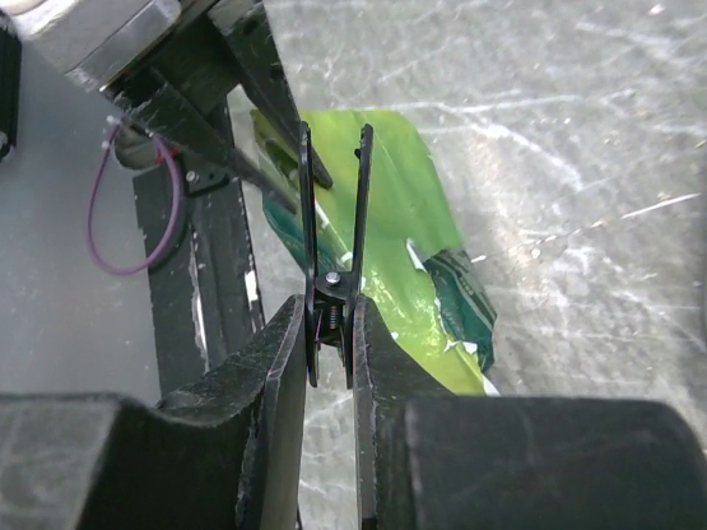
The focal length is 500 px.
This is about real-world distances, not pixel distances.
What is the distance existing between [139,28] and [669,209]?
419 mm

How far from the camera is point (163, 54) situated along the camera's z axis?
0.201 m

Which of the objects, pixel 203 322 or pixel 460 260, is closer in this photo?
pixel 460 260

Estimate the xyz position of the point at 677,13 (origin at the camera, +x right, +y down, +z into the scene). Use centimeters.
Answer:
(29.7, -23.0, 44.9)

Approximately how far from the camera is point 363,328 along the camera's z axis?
0.116 m

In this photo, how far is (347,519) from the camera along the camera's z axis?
0.421 metres

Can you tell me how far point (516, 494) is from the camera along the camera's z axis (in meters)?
0.030

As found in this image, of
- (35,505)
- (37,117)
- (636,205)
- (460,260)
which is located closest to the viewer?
(35,505)

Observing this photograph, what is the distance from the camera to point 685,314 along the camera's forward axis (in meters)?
0.392

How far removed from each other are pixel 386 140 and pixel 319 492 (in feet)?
0.985

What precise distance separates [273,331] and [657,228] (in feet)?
1.327

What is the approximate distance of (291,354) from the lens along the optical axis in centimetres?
10.1

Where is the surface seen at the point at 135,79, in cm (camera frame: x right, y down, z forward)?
(-8.7, -7.4, 19.6)

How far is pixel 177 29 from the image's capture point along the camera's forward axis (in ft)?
0.646

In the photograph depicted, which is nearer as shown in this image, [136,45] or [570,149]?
[136,45]

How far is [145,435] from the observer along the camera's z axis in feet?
0.130

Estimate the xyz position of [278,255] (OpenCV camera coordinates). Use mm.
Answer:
(-75, -10, 497)

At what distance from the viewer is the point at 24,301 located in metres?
0.563

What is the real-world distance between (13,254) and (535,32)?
63.0 cm

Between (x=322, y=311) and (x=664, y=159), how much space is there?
1.326 feet

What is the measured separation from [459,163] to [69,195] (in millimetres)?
451

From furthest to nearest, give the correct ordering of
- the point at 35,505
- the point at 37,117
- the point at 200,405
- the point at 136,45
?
the point at 37,117 → the point at 136,45 → the point at 200,405 → the point at 35,505

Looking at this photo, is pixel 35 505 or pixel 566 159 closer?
pixel 35 505
